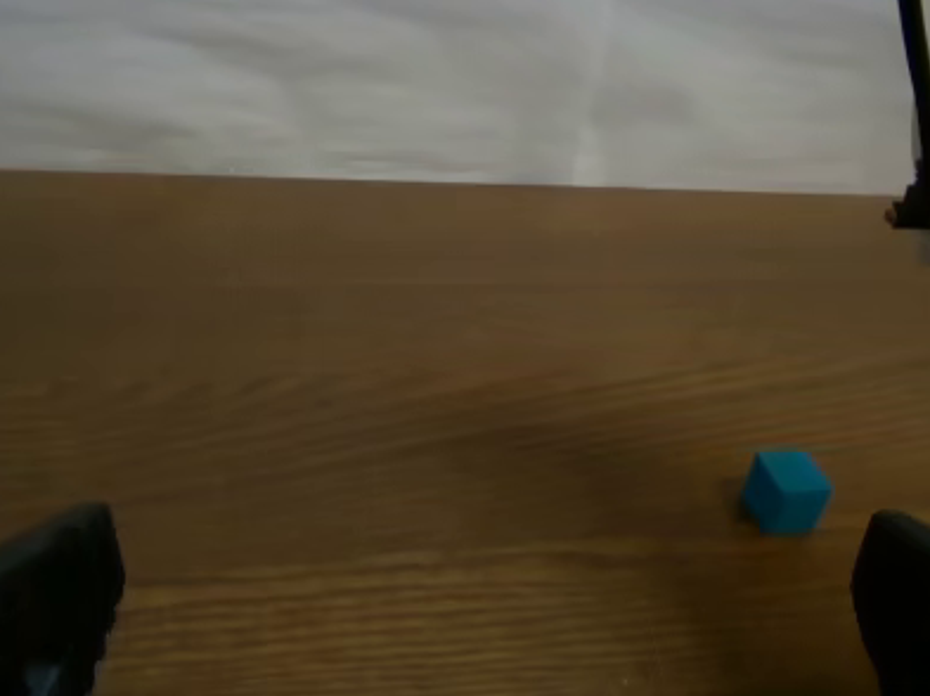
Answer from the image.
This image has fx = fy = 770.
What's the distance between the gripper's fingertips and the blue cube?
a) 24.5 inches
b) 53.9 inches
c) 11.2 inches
c

